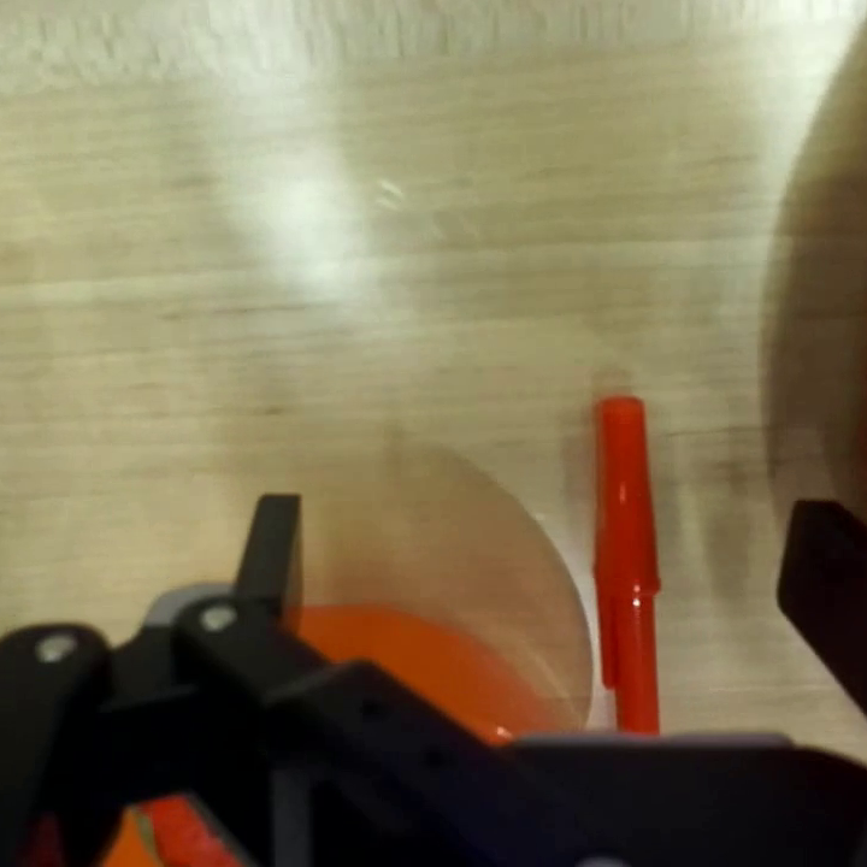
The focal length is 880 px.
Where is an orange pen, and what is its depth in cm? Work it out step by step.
Position in the image: (625, 522)
Endpoints: (593, 568), (656, 563)
Size in the image = √((656 - 593)² + (568 - 563)²) = 63 px
True size ≈ 1.2 cm
Distance = focal length · true size / size in the image = 880 · 1.2 / 63 = 16.8 cm
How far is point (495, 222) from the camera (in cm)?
15.9
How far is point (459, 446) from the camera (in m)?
0.17
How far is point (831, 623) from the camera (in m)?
0.14
